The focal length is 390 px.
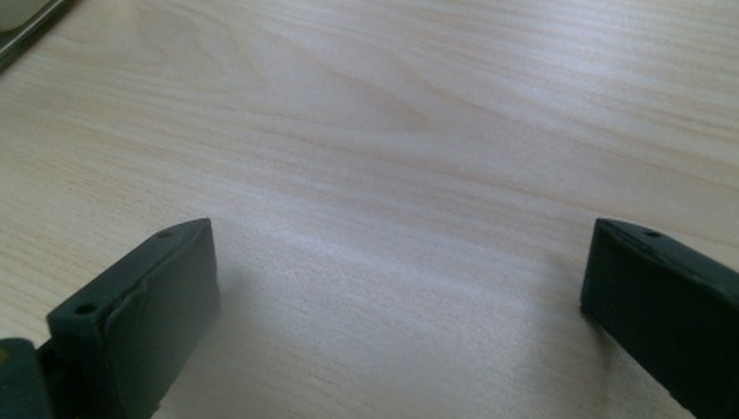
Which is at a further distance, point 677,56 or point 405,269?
point 677,56

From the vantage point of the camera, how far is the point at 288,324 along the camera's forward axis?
95mm

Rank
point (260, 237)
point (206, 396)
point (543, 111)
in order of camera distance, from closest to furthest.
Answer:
point (206, 396) < point (260, 237) < point (543, 111)

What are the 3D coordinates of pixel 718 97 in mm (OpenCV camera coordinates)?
(120, -38, 135)

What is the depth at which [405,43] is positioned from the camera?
0.141 metres

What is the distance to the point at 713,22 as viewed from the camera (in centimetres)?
15.2

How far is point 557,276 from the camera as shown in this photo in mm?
104

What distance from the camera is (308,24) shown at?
144 mm

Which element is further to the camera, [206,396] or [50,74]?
[50,74]

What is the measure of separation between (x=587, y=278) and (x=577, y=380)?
26mm

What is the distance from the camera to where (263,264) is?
0.333ft

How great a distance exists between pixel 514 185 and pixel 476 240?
0.023 m

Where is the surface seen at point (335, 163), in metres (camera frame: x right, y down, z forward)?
(-0.010, -0.014, 0.117)

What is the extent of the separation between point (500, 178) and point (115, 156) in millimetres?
117

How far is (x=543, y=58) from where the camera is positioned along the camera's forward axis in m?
0.140

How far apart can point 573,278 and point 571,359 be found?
2.1 cm

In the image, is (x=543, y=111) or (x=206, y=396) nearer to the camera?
(x=206, y=396)

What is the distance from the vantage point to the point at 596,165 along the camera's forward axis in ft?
0.396

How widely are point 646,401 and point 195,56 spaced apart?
6.34 inches

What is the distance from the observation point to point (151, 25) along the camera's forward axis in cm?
14.1

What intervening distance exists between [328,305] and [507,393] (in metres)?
0.047

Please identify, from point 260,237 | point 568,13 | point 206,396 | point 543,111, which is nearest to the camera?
point 206,396

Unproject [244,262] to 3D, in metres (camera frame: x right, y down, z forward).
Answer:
(-0.033, 0.014, 0.102)
